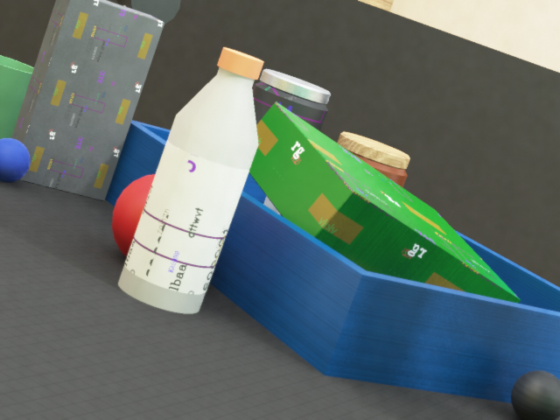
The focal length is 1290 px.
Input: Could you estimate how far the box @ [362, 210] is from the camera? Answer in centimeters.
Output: Roughly 97.9 centimetres
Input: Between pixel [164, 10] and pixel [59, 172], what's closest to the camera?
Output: Pixel [59, 172]
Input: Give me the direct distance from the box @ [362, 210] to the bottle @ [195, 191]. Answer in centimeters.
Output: Roughly 15.6 centimetres
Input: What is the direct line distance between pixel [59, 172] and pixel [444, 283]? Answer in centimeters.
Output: Roughly 35.7 centimetres
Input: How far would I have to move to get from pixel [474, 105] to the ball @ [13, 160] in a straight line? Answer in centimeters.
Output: Roughly 80.0 centimetres
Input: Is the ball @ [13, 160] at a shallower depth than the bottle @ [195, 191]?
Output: No
